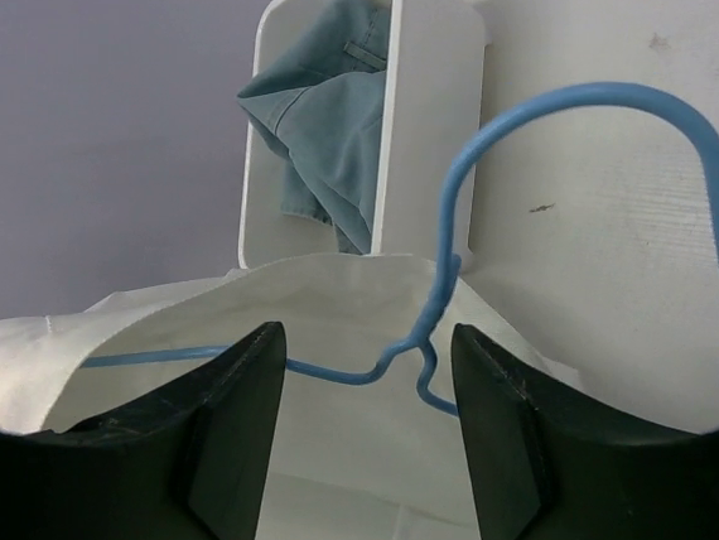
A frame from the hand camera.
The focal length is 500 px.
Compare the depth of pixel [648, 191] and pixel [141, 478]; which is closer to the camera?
Pixel [141, 478].
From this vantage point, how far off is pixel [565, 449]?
6.1 cm, roughly.
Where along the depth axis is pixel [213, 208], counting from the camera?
Pixel [213, 208] sits about 75.9 cm away.
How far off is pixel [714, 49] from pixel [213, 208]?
Roughly 63.4 cm.
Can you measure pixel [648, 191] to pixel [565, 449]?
43.0 cm
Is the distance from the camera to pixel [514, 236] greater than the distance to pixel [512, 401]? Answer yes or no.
yes
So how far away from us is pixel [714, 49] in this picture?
Roughly 38.4 cm from the viewpoint.
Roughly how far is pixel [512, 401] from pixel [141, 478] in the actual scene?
Looks like 5.8 cm.
